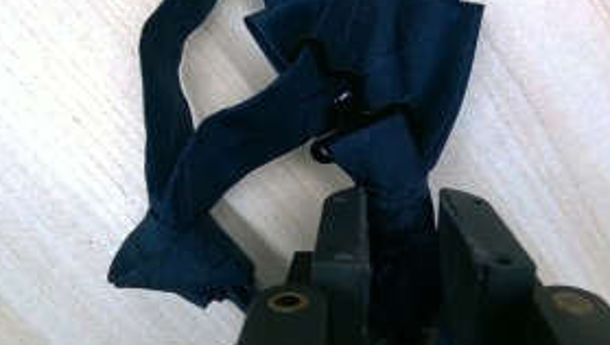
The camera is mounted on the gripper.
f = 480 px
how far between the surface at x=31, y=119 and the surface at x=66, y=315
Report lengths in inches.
They're about 1.8 inches apart.
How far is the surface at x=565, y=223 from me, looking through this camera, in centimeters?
About 12.1 centimeters from the camera.
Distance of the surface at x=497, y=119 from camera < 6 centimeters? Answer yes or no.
no
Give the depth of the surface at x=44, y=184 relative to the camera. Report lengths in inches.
It's roughly 4.6 inches from the lens.
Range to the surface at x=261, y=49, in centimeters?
About 10.0 centimeters.
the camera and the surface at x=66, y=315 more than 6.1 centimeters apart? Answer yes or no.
yes
